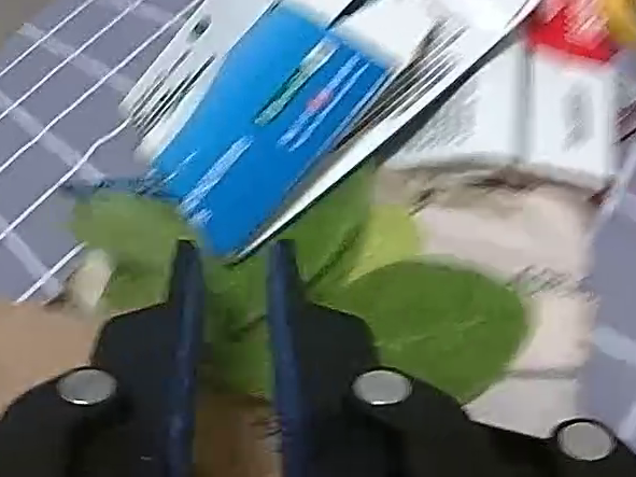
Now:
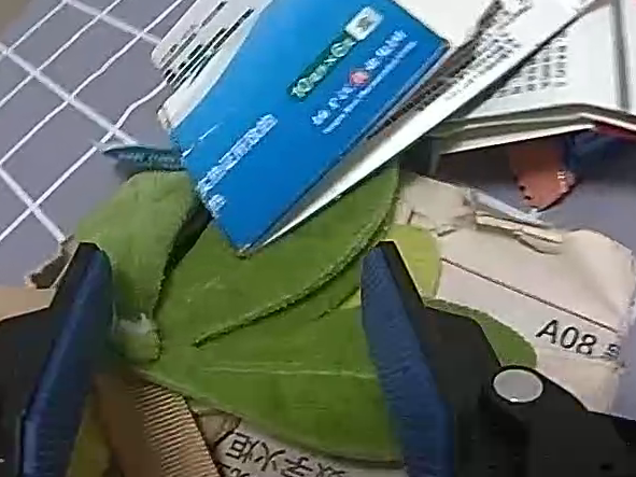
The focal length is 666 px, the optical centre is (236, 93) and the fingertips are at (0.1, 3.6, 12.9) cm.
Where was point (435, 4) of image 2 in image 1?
[381, 34]
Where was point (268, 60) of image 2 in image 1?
[235, 94]
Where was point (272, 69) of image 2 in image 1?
[240, 101]
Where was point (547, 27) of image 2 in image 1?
[477, 50]
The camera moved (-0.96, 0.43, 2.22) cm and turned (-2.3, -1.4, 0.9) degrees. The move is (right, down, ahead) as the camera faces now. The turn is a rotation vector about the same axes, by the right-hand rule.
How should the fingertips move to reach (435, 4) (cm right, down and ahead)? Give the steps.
Match in image 1: (381, 34)
Lens distortion: too large to triangulate
Depth by eye ≈ 13.1 cm
Right of the camera ≈ 4.1 cm
Down from the camera ≈ -1.8 cm
From the fingertips = (right, down, depth) - fingertips = (4.1, -1.8, 13.1) - (0.1, 3.6, 12.9) = (4.0, -5.4, 0.2) cm
If I closed now, would that point be between the fingertips? no
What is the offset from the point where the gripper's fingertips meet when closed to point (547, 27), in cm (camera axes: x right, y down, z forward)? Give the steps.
Match in image 1: (477, 50)
Lens distortion: too large to triangulate
Depth by eye ≈ 12.9 cm
Right of the camera ≈ 6.5 cm
Down from the camera ≈ -1.4 cm
From the fingertips = (right, down, depth) - fingertips = (6.5, -1.4, 12.9) - (0.1, 3.6, 12.9) = (6.4, -5.0, 0.0) cm
If I closed now, would that point be between the fingertips? no
